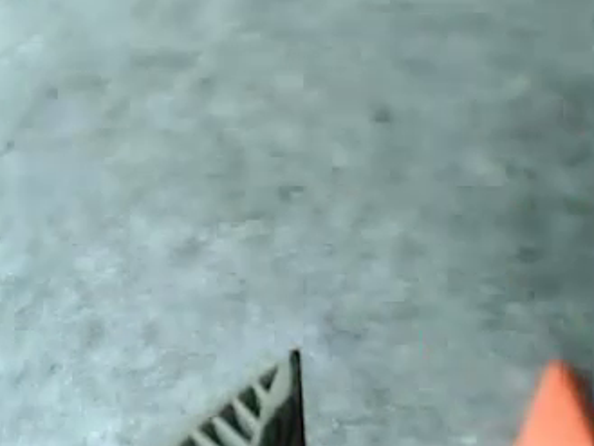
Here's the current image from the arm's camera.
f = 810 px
Question: Where along the depth axis is the surface at column 141, row 215, counting from the camera? In inches, please.
Answer: ~7.7 inches

Question: Quick sanity check: the surface at column 306, row 374 more than 4.1 inches out from the camera? Yes or no?
Answer: yes

Question: Please determine how far apart the surface at column 439, row 150 and the surface at column 141, row 215 are. In inches, please.
Answer: ~2.9 inches

